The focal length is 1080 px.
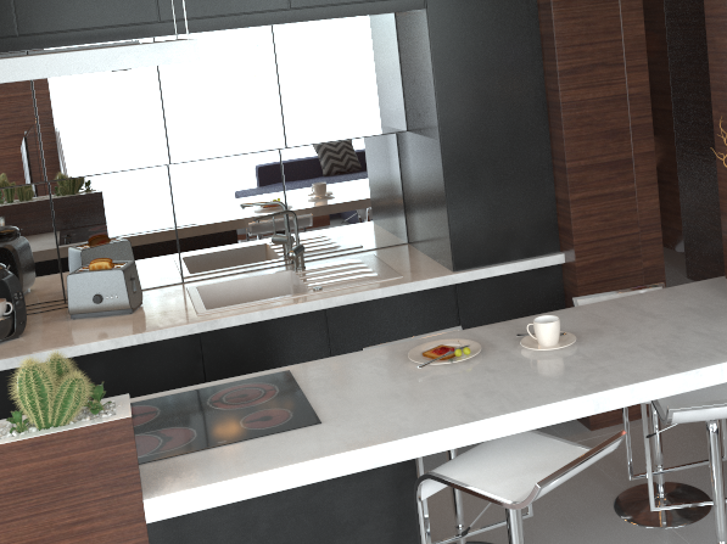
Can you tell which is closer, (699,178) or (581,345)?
(581,345)

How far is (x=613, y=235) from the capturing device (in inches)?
179

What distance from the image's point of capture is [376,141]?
5.05m

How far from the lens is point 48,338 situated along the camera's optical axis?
4350 millimetres

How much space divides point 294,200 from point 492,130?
1.05 metres

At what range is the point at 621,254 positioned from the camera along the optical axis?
4.58 m

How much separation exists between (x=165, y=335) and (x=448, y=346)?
1245 millimetres

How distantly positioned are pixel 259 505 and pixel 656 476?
1595 millimetres

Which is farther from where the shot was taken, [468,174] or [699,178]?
[699,178]

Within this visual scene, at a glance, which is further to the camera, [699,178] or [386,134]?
[699,178]

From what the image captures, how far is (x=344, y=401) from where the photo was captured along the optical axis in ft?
10.7

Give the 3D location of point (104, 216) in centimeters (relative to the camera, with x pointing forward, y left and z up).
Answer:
(482, 112, 25)

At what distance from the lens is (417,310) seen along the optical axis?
455 cm

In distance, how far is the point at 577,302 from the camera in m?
4.04

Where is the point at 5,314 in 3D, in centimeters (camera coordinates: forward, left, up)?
(436, 137, -15)

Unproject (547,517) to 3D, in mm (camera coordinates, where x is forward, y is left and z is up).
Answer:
(4034, -672, -884)

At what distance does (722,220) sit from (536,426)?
1.36 meters

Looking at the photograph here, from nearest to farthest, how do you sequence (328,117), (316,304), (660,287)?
(660,287), (316,304), (328,117)

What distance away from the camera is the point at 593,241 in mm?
4528

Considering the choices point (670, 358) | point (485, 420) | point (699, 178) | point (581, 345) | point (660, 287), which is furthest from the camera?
point (699, 178)

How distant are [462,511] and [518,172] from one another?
1488 mm

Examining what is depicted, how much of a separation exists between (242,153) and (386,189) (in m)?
0.75

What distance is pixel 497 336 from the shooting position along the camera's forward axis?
366cm
